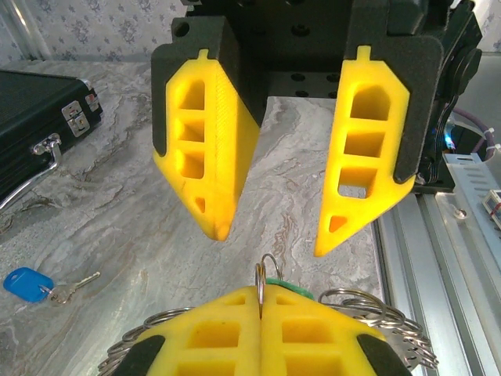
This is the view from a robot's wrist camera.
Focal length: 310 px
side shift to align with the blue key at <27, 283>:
left: 0.193 m
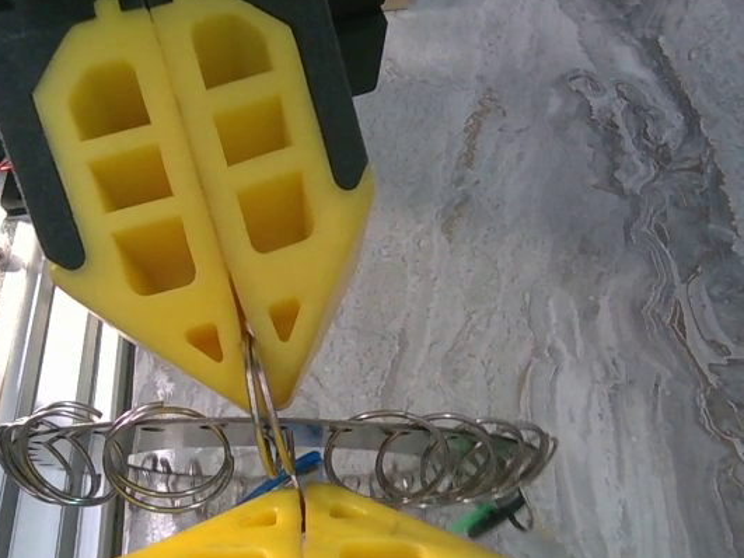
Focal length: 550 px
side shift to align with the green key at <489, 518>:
right: 0.076 m
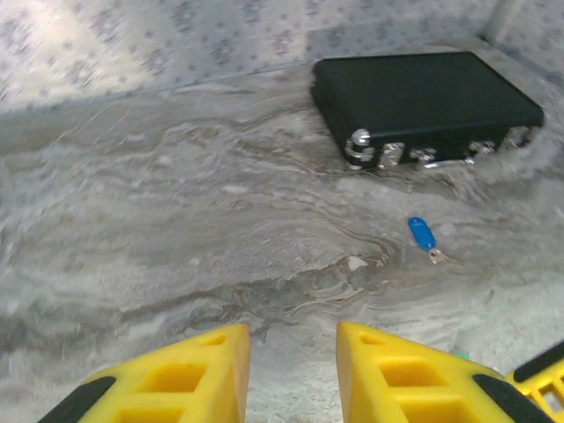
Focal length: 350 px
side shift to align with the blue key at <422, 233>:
right: 0.159 m
